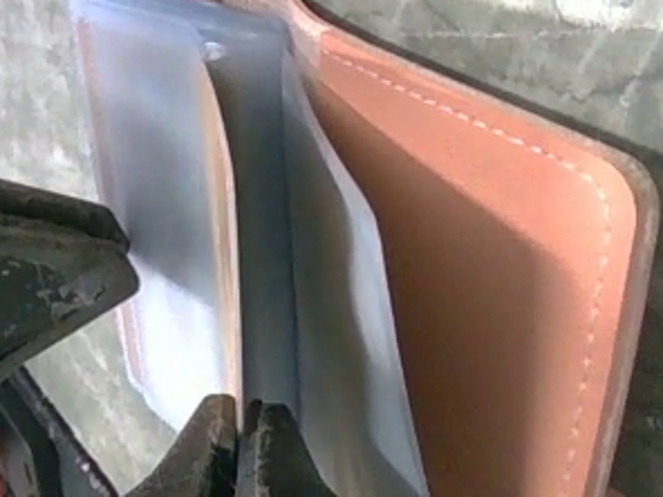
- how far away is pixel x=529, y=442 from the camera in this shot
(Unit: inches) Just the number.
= 4.9
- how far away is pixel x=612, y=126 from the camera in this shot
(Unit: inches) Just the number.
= 4.3
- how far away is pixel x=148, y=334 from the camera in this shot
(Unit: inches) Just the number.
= 8.4
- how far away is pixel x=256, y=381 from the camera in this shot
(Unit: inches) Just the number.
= 6.5
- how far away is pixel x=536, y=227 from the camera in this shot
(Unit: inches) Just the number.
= 4.6
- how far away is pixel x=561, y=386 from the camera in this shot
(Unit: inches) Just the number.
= 4.6
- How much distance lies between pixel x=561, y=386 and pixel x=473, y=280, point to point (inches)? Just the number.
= 0.7
